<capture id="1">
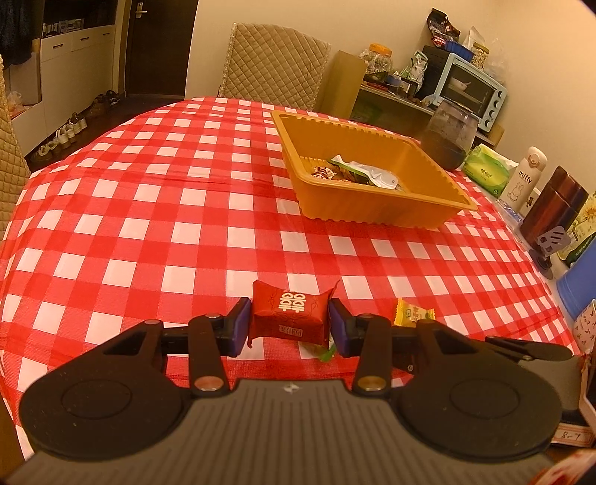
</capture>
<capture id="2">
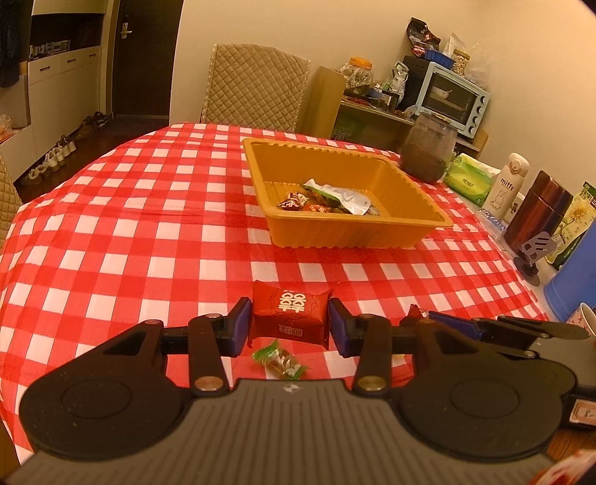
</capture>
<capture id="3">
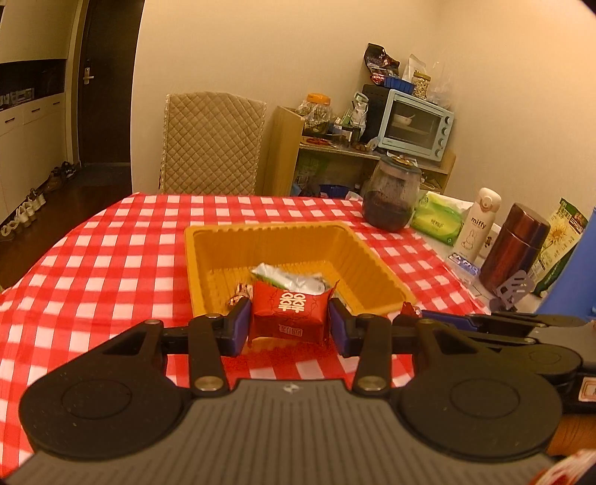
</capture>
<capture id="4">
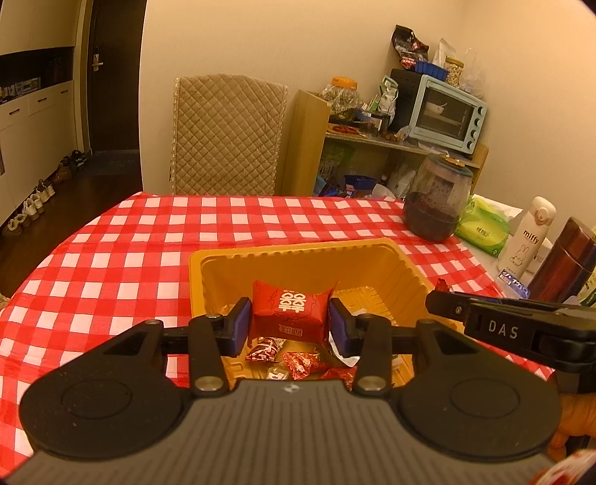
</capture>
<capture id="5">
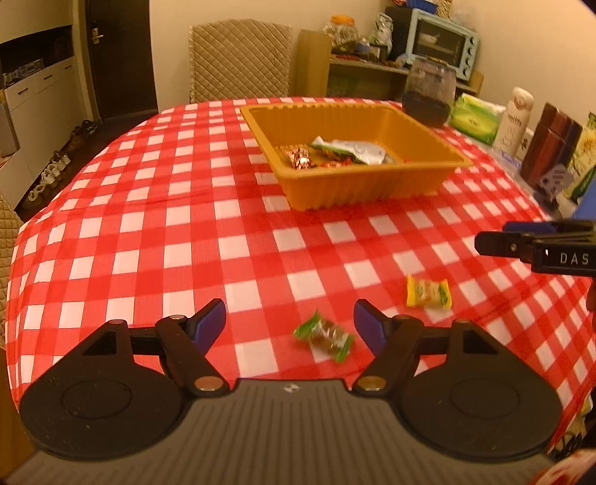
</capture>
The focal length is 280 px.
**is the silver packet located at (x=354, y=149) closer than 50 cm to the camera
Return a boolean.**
true

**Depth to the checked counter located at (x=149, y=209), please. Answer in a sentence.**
In this image, the depth of the checked counter located at (x=149, y=209) is roughly 29.3 cm.

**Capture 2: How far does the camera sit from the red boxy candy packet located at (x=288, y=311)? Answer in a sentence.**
From where the picture was taken, the red boxy candy packet located at (x=288, y=311) is about 13.2 cm away.

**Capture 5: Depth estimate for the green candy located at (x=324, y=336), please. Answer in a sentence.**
Along the camera's viewing axis, the green candy located at (x=324, y=336) is 18.9 cm out.

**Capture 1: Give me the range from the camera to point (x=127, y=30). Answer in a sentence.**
The camera is separated from point (x=127, y=30) by 196.3 cm.

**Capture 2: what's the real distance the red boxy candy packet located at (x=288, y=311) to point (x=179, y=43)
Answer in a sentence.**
In the real scene, the red boxy candy packet located at (x=288, y=311) and point (x=179, y=43) are separated by 146.5 cm, point to point.

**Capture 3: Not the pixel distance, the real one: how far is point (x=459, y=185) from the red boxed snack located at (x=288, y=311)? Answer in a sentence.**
Between point (x=459, y=185) and the red boxed snack located at (x=288, y=311), the distance is 148.0 cm.

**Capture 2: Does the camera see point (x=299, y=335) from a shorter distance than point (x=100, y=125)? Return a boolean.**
true

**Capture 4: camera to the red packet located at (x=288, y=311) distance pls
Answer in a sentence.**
In camera coordinates, the red packet located at (x=288, y=311) has a depth of 13.4 cm.

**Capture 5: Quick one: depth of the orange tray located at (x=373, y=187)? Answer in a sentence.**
The camera is separated from the orange tray located at (x=373, y=187) by 30.1 cm.

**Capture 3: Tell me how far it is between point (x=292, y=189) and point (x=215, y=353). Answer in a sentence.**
distance from point (x=292, y=189) to point (x=215, y=353) is roughly 117.5 cm

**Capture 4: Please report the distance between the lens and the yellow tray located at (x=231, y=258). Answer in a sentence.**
The camera is separated from the yellow tray located at (x=231, y=258) by 30.7 cm.

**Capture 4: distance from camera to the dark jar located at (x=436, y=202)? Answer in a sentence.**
The distance between the lens and the dark jar located at (x=436, y=202) is 47.7 cm.

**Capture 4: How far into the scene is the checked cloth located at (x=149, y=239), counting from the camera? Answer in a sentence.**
The checked cloth located at (x=149, y=239) appears at a camera distance of 39.5 cm.

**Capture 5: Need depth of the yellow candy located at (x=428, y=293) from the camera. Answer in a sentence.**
Measured from the camera, the yellow candy located at (x=428, y=293) is 22.5 cm away.

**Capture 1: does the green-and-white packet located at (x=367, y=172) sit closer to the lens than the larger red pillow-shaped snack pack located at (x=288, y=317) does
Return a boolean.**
false

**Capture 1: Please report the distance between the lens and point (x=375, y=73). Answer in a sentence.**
Point (x=375, y=73) lies at roughly 109.2 cm from the camera.

